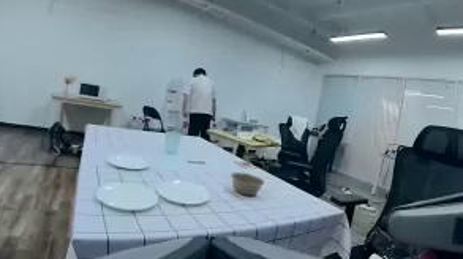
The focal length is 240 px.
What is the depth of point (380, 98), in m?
4.505
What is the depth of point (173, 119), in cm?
447.9
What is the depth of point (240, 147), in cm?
260.0
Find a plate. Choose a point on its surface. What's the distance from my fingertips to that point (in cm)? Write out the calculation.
Where the fingertips would meet: at (222, 229), depth ≈ 11.0 cm
Plate: at (119, 196), depth ≈ 55.6 cm
Ahead = object depth − fingertip depth = 55.6 − 11.0 = 44.6 cm
Right of the fingertips ≈ -22.3 cm
Down from the fingertips ≈ 13.8 cm
Total distance = √(ahead² + right² + down²) = √(44.6² + (-22.3)² + 13.8²) = 51.7 cm
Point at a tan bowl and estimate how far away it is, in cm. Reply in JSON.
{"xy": [245, 185], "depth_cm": 73.4}
